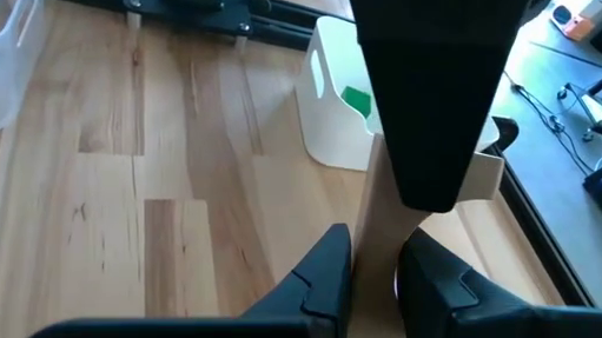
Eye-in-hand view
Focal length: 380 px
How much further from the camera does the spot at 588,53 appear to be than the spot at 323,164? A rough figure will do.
It's 379 cm deeper.
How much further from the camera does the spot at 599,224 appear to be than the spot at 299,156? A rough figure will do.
It's 177 cm deeper.
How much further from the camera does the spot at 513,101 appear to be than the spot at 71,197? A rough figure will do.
It's 243 cm deeper.
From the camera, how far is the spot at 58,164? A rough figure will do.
The depth is 28 cm.
